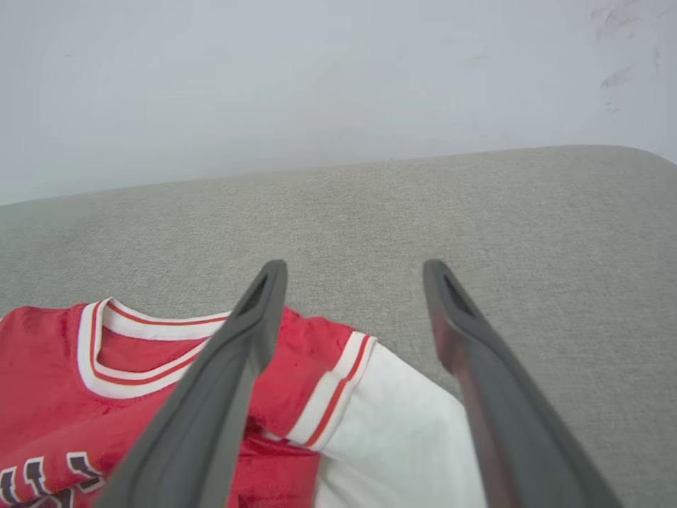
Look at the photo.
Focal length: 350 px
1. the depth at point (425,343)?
227 mm
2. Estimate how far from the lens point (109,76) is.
567 mm
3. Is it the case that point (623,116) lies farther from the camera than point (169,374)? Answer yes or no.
yes
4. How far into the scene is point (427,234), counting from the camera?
305 mm
